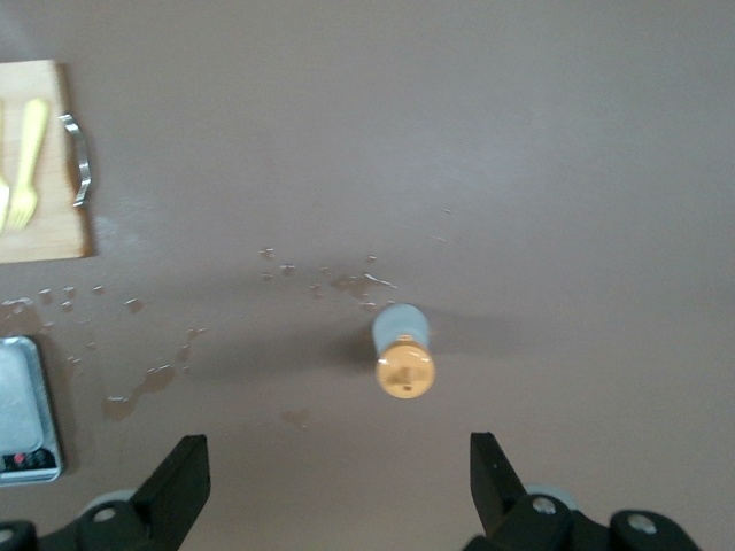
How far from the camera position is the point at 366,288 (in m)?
0.573

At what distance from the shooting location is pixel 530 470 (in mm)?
601

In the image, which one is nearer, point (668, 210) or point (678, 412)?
point (668, 210)

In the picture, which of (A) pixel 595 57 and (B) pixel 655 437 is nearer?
(A) pixel 595 57

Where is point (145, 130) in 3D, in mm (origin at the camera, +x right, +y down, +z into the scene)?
(-282, -185, 553)

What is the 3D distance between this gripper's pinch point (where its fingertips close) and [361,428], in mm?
460

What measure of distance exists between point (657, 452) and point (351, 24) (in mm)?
679

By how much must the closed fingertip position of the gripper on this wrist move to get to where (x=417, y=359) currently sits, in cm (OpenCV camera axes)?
(5.5, 1.8, 25.5)

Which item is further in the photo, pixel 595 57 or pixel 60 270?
pixel 60 270

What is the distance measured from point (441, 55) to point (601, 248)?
1.013 feet

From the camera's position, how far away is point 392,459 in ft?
1.986

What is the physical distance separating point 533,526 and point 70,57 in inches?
26.98

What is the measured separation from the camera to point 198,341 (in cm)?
59.0

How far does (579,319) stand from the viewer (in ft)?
1.868

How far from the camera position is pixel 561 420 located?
0.590 m

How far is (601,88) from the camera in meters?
0.529

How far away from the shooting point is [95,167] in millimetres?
561

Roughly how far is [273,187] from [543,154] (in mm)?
336

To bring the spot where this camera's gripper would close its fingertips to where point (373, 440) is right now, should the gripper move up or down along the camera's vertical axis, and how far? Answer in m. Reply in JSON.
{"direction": "down", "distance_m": 0.162}

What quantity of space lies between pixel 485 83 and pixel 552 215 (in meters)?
0.181

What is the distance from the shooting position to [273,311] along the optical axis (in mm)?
581

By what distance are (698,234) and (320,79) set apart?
19.92 inches

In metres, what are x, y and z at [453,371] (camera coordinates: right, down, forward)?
(0.109, 0.124, 0.585)

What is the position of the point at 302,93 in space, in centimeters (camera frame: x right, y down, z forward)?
(-8.2, -22.5, 54.1)

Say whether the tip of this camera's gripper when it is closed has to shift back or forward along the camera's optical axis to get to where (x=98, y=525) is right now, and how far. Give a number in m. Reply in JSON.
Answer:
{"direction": "back", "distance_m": 0.065}
